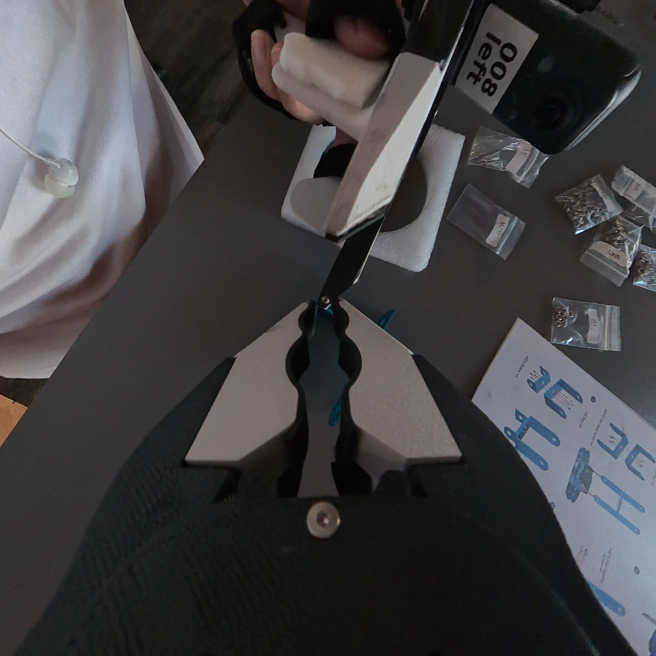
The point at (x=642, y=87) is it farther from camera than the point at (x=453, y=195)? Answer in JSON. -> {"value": true}
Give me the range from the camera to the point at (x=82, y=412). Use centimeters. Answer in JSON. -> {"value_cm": 17.7}
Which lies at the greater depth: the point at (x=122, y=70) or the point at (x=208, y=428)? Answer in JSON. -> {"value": "point at (x=122, y=70)"}
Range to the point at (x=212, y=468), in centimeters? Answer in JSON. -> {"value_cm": 6.3}
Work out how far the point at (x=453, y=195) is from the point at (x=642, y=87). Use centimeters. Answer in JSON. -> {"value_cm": 24.4}
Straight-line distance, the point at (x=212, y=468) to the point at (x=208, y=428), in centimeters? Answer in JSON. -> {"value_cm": 1.1}
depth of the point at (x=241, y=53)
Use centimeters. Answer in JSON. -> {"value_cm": 14.9}
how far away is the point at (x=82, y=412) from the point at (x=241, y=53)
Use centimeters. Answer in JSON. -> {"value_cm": 23.4}
